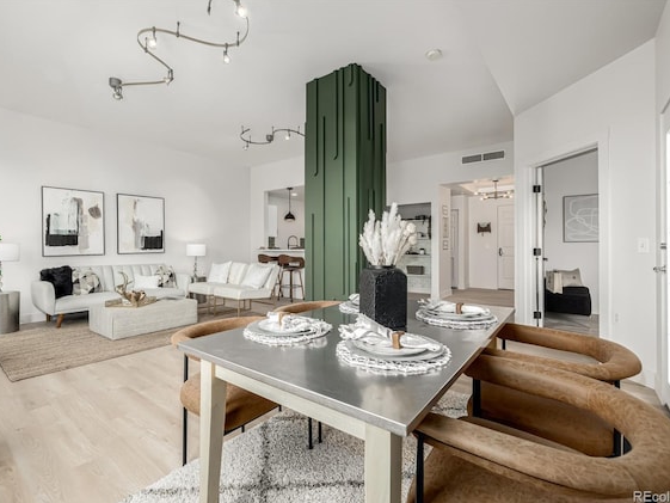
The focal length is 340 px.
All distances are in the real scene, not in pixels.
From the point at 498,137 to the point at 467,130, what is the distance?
0.71 meters

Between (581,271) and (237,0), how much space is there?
246 inches

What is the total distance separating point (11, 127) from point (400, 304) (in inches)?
228

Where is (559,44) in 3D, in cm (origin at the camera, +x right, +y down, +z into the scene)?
(173, -159, 269)

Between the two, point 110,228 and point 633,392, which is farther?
point 110,228

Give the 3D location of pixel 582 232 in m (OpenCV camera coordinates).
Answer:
(4.10, -0.32, 5.79)

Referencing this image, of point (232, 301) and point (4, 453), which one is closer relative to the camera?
point (4, 453)

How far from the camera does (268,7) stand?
8.12ft

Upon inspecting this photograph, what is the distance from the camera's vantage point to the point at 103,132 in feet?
17.3

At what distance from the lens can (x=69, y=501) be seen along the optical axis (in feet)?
4.58

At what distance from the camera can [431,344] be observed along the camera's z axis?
982 millimetres

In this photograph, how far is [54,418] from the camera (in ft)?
6.73

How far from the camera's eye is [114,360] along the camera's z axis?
310 centimetres

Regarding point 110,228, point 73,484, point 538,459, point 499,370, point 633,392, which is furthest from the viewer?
point 110,228

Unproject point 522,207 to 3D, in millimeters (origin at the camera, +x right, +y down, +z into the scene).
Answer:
(2088, -492, 3877)

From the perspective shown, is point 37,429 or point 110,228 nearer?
point 37,429

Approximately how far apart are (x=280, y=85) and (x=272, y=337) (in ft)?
10.9

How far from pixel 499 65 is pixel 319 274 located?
8.06ft

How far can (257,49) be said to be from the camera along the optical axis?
3.03 m

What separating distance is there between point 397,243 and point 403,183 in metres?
5.87

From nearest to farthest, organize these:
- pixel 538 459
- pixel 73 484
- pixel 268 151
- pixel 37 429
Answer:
pixel 538 459 → pixel 73 484 → pixel 37 429 → pixel 268 151

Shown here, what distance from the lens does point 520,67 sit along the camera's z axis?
9.97ft

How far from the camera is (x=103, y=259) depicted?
17.5ft
